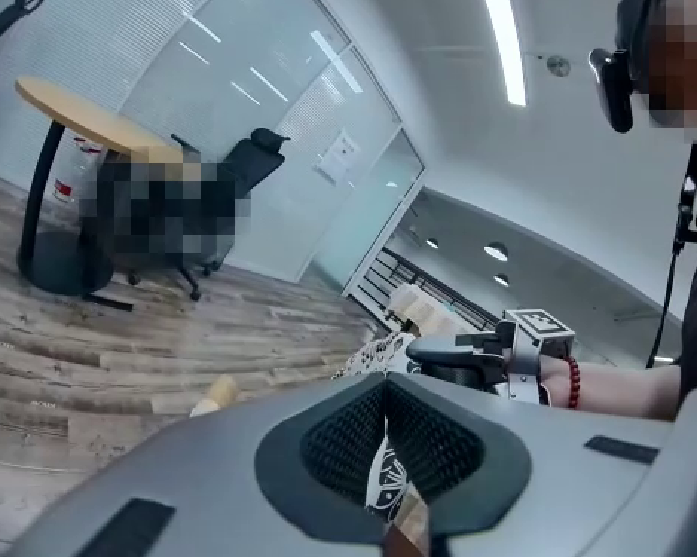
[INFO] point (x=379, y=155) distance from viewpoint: 254 centimetres
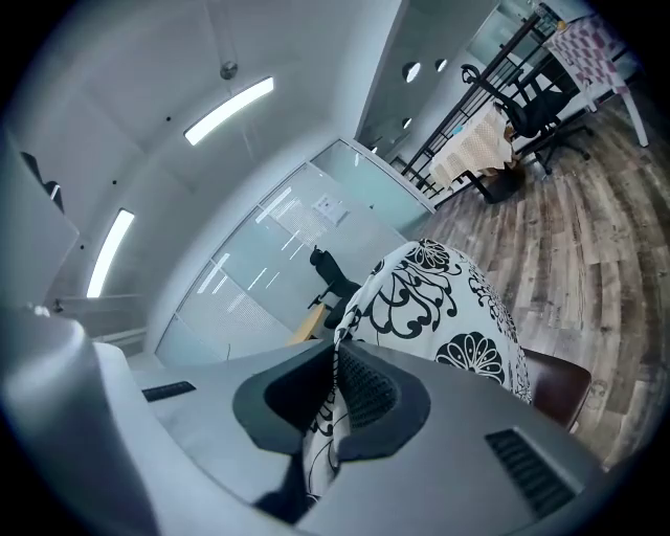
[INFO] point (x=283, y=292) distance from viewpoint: 224 centimetres
